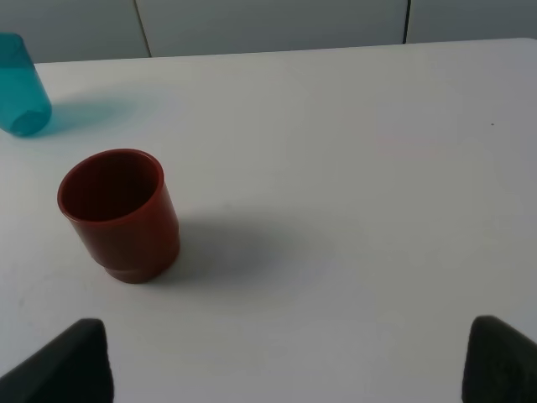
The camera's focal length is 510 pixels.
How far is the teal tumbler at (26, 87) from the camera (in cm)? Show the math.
True size ~ 8.6 cm
Edges: (26, 49), (26, 136)
Apparent size = 136 - 49 = 87 px
Distance from the camera = focal length * true size / apparent size = 510 * 8.6 / 87 = 50.4 cm
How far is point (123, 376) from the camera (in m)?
0.330
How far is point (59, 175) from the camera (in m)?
0.473
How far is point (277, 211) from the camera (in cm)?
42.4
